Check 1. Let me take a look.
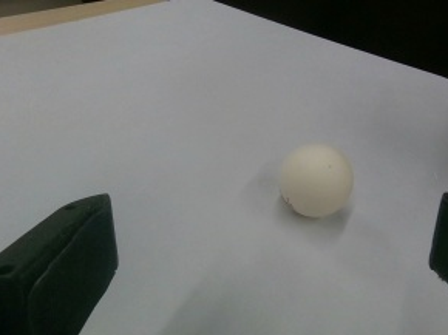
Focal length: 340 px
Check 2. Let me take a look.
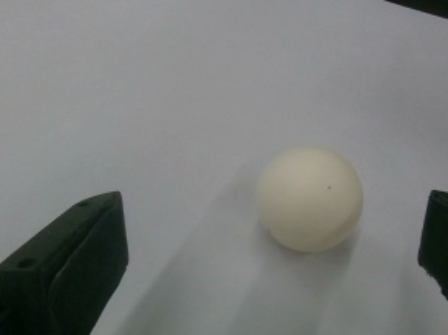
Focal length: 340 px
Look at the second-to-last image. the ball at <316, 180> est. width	1.5 inches
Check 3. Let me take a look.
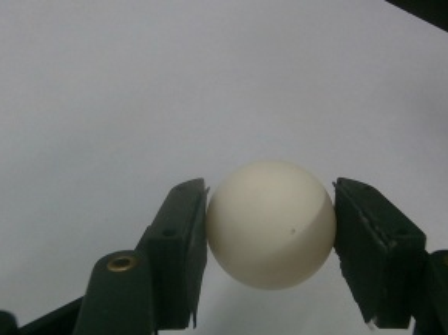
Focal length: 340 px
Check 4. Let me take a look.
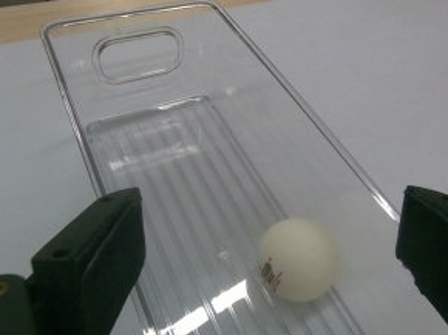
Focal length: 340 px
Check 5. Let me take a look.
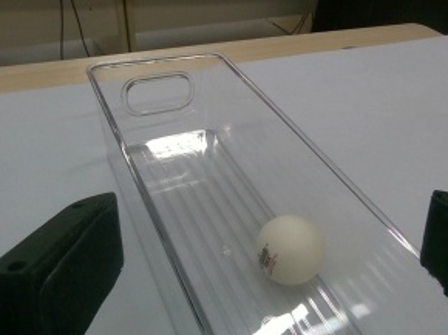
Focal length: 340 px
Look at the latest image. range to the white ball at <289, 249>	7.1 inches
